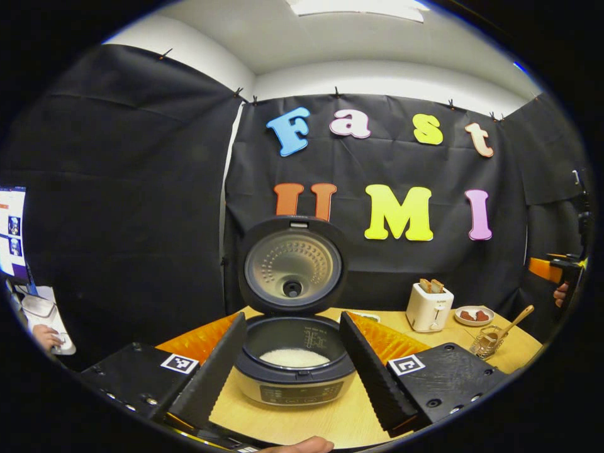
Looking at the cooker located at (295,371) and the spot at (275,80), the one further back is the spot at (275,80).
The distance between the lens and the spot at (452,267) is 74.6 cm.
Along the camera's viewing axis, the spot at (187,209) is 87.4 cm out.
The Euclidean distance from the cooker located at (295,371) to the spot at (452,267) measures 89.8 cm.
Measured from the camera, the spot at (338,99) is 97.2 cm away.
As the crow flies, the spot at (187,209) to the spot at (162,283) is 42.9 cm.
The range from the camera to the spot at (416,134) is 86.0 cm.
